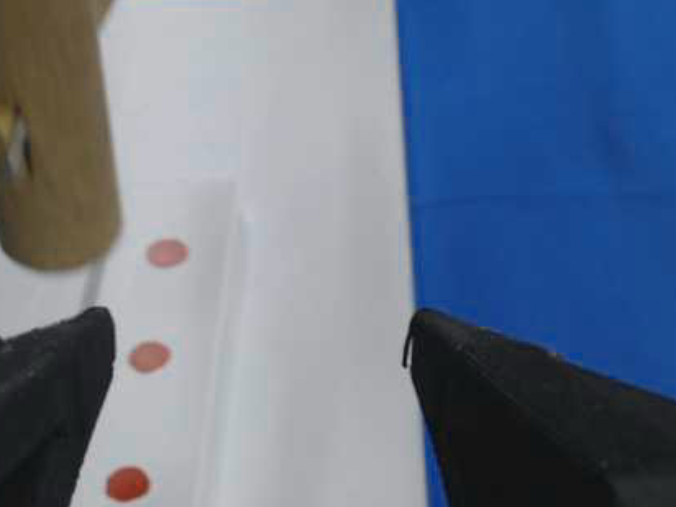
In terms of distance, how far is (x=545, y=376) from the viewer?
4.93 inches

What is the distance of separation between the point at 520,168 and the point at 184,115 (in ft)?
0.623

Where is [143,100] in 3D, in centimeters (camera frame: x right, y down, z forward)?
(-11.4, -8.9, 60.8)

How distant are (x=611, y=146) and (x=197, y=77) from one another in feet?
0.783

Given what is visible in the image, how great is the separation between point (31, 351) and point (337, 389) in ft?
1.073

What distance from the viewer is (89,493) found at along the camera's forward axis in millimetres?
401

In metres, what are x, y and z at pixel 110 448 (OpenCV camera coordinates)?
(-0.092, 0.079, 0.416)

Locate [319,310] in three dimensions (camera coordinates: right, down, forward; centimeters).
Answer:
(-0.9, 2.7, 48.6)

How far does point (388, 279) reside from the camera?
49.9 centimetres

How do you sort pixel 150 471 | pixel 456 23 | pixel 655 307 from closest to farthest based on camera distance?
pixel 150 471
pixel 655 307
pixel 456 23

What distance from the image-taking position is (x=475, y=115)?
0.586 meters

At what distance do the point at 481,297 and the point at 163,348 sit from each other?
0.149 m

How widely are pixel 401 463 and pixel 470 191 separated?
17.1cm

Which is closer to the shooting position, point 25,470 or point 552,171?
point 25,470

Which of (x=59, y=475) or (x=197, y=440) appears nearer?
(x=59, y=475)

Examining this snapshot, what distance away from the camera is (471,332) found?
147 mm

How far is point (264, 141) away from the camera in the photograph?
1.891 ft

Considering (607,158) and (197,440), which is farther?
(607,158)

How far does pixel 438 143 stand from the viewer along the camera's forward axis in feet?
1.873

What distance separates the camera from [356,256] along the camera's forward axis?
51.0 cm

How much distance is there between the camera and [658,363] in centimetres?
45.9

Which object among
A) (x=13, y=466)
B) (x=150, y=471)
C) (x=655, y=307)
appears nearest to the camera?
(x=13, y=466)

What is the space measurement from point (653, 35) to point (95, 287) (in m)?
0.360
